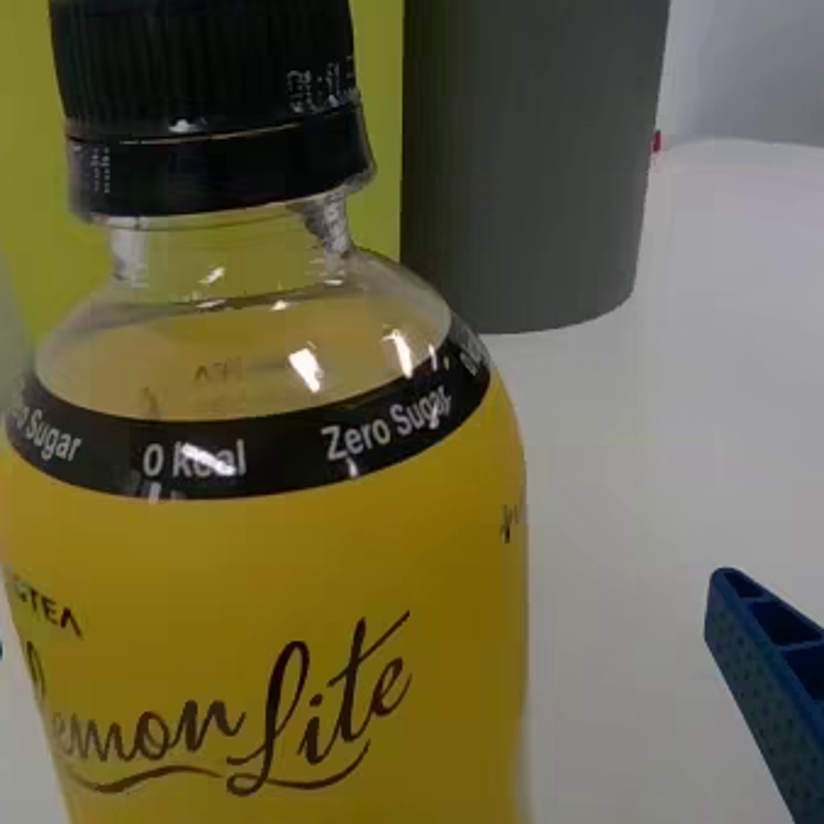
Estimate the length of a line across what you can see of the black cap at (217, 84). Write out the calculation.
True size ~ 2.8 cm
Edges: (64, 104), (351, 67)
Size in pixels = sqrt((351 - 64)**2 + (104 - 67)**2) = 289 px
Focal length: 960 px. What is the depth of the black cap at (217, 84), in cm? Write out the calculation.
Depth = focal length * true size / size in pixels = 960 * 2.8 / 289 = 9.3 cm
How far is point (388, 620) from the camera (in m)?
0.093
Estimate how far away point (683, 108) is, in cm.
85.2
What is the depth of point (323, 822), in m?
0.099
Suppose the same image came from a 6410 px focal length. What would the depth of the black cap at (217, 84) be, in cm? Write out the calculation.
Depth = focal length * true size / size in pixels = 6410 * 2.8 / 289 = 62.1 cm
